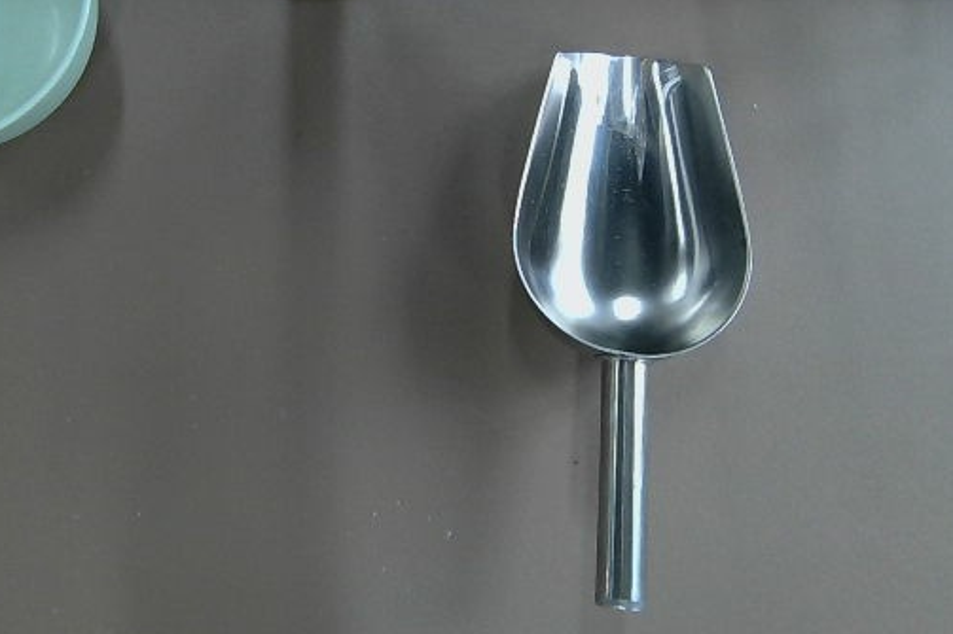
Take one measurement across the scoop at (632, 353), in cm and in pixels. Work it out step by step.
Physical size: about 23.6 cm
Edges: (632, 57), (632, 610)
Size in the image = 610 - 57 = 553 px
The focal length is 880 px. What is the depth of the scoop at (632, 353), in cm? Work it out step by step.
Distance = focal length * physical size / size in the image = 880 * 23.6 / 553 = 37.6 cm
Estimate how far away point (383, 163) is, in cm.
40.5
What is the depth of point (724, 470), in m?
0.385
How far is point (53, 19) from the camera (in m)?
0.399
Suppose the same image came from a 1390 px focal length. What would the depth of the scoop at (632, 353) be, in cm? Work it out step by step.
Distance = focal length * physical size / size in the image = 1390 * 23.6 / 553 = 59.3 cm
